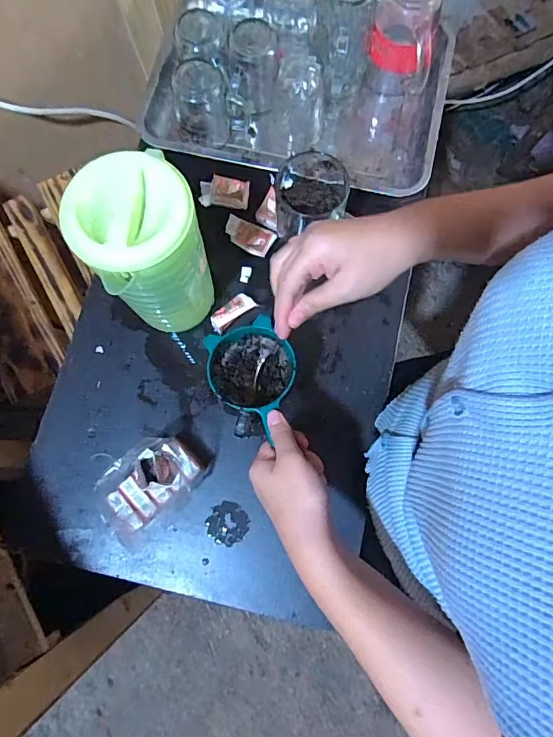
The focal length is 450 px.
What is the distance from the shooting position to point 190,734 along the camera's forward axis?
1105mm

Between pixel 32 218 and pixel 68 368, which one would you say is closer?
pixel 68 368

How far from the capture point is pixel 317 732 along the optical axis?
3.678 ft

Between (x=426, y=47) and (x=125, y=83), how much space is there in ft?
1.648

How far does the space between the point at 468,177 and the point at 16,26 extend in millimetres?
1298

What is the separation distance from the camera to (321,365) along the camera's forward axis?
55.3 centimetres

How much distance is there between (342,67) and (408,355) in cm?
85.3

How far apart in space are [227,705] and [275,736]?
141mm

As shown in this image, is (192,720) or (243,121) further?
(192,720)

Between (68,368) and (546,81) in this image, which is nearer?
(68,368)

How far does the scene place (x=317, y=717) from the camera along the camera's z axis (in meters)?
1.130

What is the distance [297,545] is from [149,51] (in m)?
0.820

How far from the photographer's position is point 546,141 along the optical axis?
142.9 centimetres

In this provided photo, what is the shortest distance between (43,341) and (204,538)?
39.4cm

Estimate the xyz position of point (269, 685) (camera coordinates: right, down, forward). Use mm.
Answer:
(-18, 812, 1141)

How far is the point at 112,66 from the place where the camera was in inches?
29.29

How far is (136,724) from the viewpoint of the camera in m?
1.102

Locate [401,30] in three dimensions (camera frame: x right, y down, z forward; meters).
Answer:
(0.163, -0.441, 0.580)

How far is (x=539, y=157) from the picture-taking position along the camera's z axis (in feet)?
4.753

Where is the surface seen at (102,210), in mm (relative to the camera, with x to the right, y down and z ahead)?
(-144, -132, 370)

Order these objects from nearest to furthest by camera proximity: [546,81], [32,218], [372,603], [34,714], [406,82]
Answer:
[372,603], [34,714], [406,82], [32,218], [546,81]

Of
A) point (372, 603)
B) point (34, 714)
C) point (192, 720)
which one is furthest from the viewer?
point (192, 720)

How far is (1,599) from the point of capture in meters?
0.509
